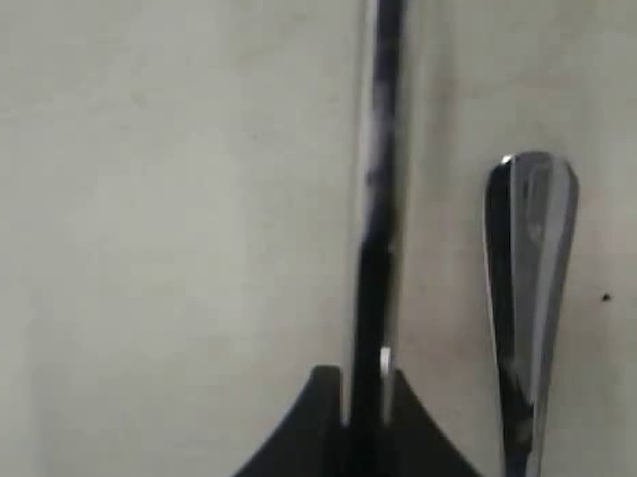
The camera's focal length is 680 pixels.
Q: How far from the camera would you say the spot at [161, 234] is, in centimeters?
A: About 15.1 cm.
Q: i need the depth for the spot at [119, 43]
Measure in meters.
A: About 0.150 m.
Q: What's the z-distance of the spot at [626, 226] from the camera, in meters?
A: About 0.139 m.
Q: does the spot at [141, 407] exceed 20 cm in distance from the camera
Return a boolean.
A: False
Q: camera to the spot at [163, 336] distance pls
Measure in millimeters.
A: About 152 mm.
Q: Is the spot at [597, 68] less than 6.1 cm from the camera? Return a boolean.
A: False
